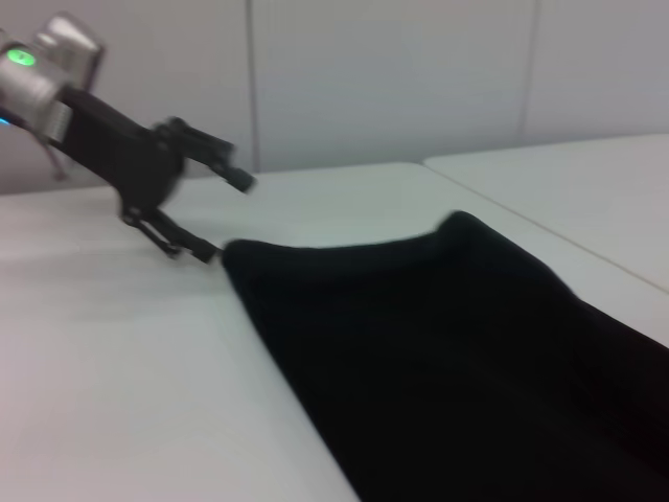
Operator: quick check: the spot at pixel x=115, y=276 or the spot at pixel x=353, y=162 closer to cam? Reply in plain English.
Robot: The spot at pixel x=115, y=276, by the look of it.
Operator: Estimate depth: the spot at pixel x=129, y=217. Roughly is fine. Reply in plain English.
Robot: Around 464 millimeters.
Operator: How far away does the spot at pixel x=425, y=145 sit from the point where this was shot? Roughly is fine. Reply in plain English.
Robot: Close to 857 millimeters.
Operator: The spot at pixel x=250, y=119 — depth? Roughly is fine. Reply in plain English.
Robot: The camera is 750 millimeters from the spot at pixel x=250, y=119.
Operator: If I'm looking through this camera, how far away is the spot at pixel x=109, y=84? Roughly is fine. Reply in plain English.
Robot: The camera is 680 millimeters from the spot at pixel x=109, y=84.
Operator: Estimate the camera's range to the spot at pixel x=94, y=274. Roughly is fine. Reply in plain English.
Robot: The depth is 493 millimeters.
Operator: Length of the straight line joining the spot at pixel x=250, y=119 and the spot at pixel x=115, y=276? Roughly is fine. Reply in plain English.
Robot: It comes to 320 millimeters.
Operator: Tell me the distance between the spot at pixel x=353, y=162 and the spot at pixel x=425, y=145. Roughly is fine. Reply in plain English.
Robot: Best guess: 107 millimeters.
